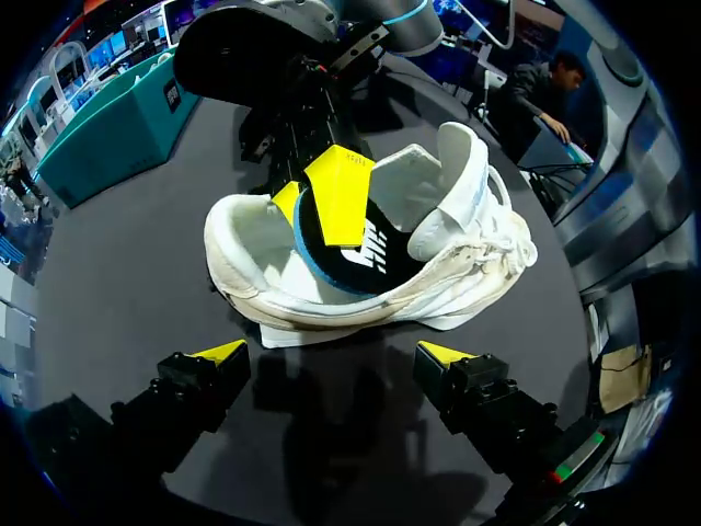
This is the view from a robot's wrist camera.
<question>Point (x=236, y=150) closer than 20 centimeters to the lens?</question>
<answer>No.</answer>
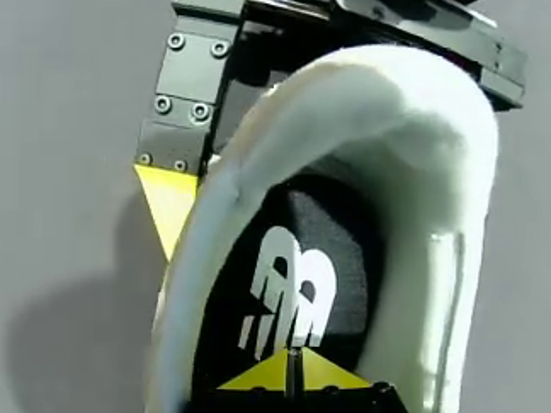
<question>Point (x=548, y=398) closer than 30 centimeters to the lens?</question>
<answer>Yes.</answer>
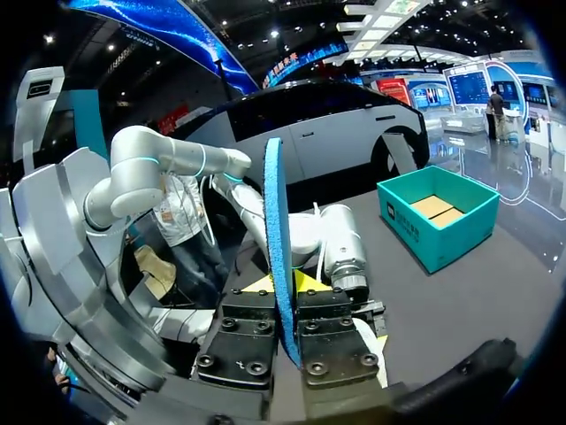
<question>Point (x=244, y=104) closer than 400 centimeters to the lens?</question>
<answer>Yes.</answer>
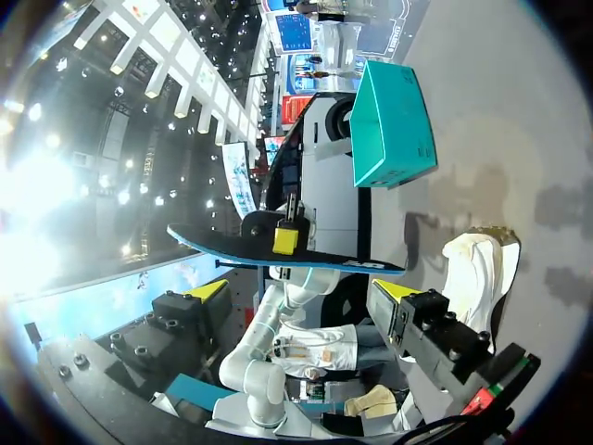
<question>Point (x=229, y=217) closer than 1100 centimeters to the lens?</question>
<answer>Yes.</answer>
